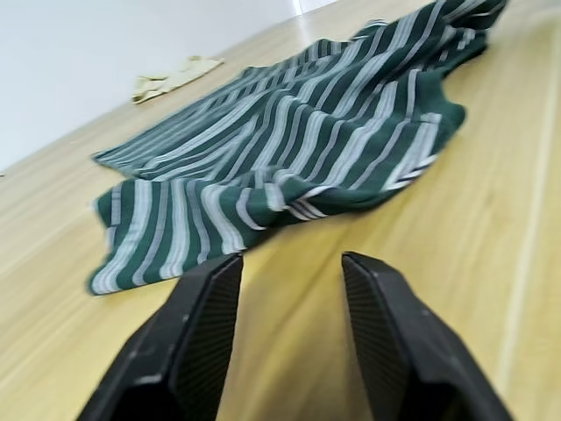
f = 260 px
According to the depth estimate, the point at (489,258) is 10.2 centimeters from the camera.
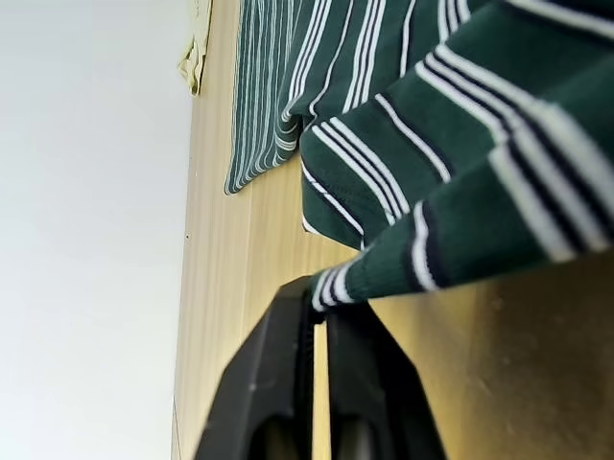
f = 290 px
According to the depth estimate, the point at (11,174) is 48.6 centimeters from the camera.
